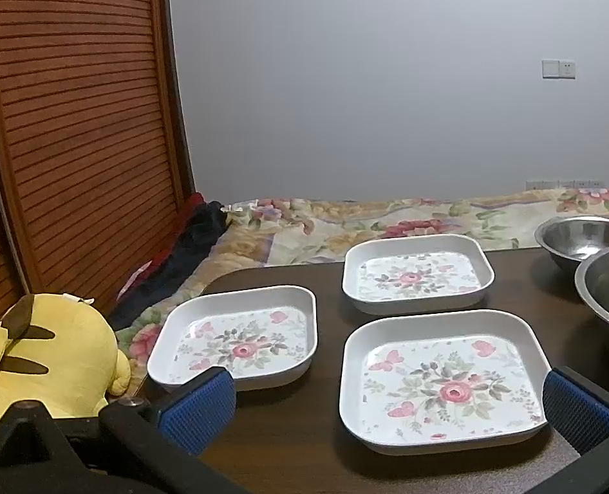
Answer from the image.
Query: In this picture, how far from the camera is the yellow plush toy seen at (24,367)?
Result: 2.1 ft, roughly.
Query: In this picture, how far from the camera is the floral cover seen at (421,214)?
Result: 4.8 ft, roughly.
Query: In this picture, how far from the camera is the dark table seen at (292,432)?
Result: 1.0 ft, roughly.
